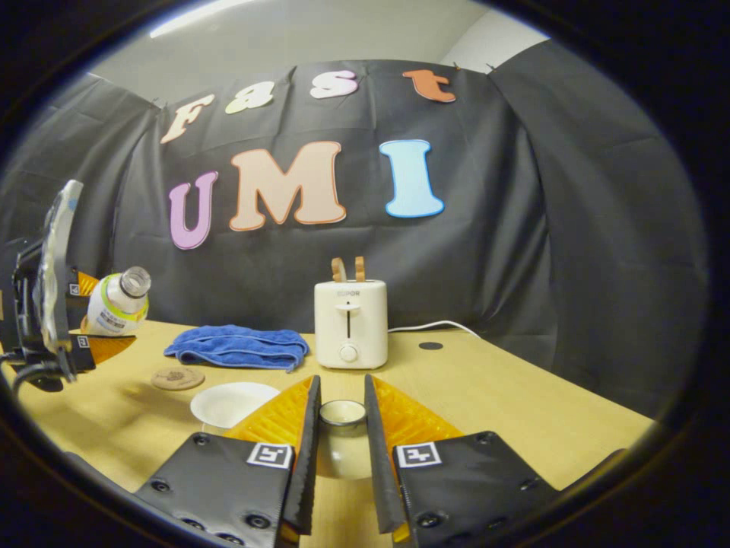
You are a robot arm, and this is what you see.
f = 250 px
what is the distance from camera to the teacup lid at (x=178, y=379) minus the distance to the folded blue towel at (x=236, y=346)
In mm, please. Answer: Approx. -150 mm.
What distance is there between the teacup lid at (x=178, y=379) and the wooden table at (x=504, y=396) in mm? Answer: Approx. 538 mm.
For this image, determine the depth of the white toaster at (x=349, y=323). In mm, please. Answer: Approx. 431 mm.
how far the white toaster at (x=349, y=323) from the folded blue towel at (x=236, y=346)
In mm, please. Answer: Approx. 255 mm.
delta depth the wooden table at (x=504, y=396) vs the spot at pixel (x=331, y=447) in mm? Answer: Approx. 190 mm.
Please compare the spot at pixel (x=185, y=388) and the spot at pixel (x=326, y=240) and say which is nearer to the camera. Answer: The spot at pixel (x=185, y=388).
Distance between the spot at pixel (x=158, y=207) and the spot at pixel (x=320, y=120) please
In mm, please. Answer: Approx. 862 mm.
